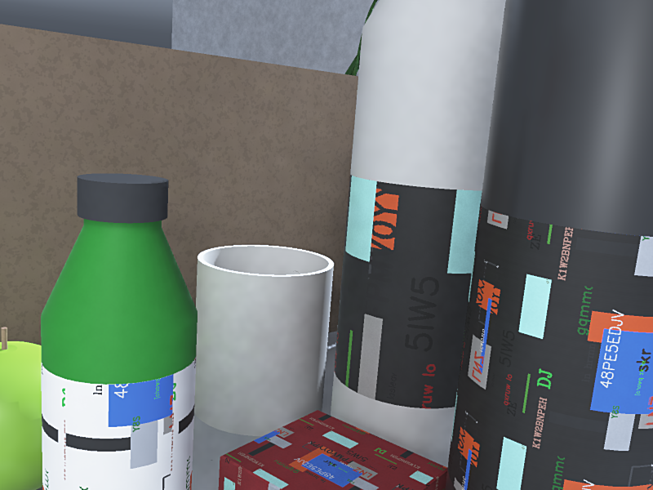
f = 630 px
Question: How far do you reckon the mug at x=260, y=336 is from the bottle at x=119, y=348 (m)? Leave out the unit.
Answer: 0.158

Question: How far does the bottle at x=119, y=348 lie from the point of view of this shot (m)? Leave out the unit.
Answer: 0.204

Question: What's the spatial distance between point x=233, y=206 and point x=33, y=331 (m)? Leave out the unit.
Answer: 0.157

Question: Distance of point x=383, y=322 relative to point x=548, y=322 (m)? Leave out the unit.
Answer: 0.121

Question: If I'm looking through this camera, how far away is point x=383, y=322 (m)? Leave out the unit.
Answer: 0.329

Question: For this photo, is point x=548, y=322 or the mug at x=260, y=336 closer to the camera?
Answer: point x=548, y=322

